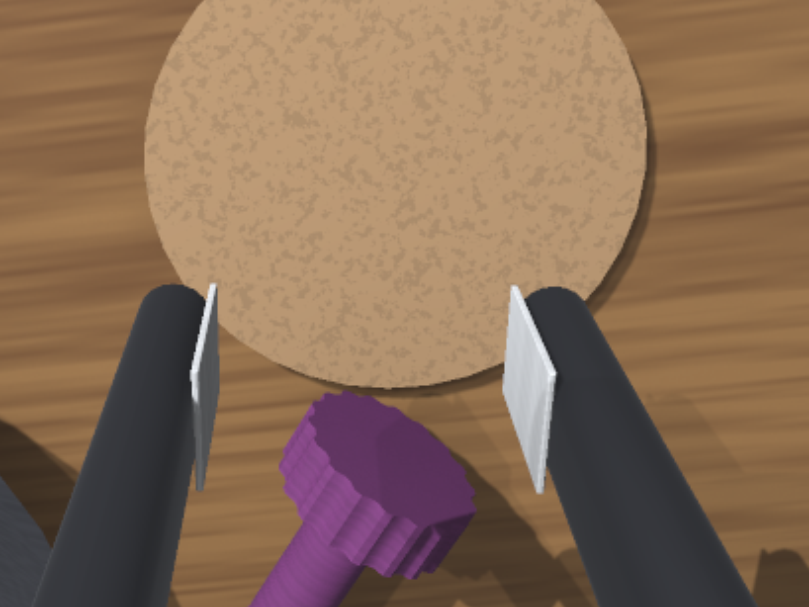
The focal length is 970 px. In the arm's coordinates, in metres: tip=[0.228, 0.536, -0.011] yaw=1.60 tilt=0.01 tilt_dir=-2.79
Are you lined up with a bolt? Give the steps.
Bolt: at (359, 509)
Where the gripper would land: (344, 147)
Gap right in the picture ≈ 0.003 m
Gap up in the picture ≈ -0.059 m
Picture right, in the arm's axes = (cos(yaw), sin(yaw)) = (cos(1.60), sin(1.60)) = (-0.029, 1.000)
Picture up, in the arm's axes = (-sin(yaw), cos(yaw)) = (-1.000, -0.029)
Move = gap right · picture right + gap up · picture up = 0.003 · (-0.029, 1.000) + (-0.059) · (-1.000, -0.029) = (0.059, 0.005) m
New position = tip + move = (0.228, 0.536) + (0.059, 0.005) = (0.287, 0.541) m
Distance to move = √(0.059² + 0.005²) = 0.059 m
Lined up (within 0.02 m)? 0.059 ≥ 0.02, so no
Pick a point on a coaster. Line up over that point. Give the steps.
Coaster: at (392, 145)
Where the gripper would land: (344, 147)
Gap right in the picture ≈ 0.010 m
Gap up in the picture ≈ 0.001 m
Picture right, in the arm's axes = (cos(yaw), sin(yaw)) = (cos(1.60), sin(1.60)) = (-0.029, 1.000)
Picture up, in the arm's axes = (-sin(yaw), cos(yaw)) = (-1.000, -0.029)
Move = gap right · picture right + gap up · picture up = 0.010 · (-0.029, 1.000) + 0.001 · (-1.000, -0.029) = (-0.001, 0.010) m
New position = tip + move = (0.228, 0.536) + (-0.001, 0.010) = (0.227, 0.546) m
Distance to move = √((-0.001)² + 0.010²) = 0.010 m
Lined up before moving (within 0.02 m)? 0.010 < 0.02, so yes
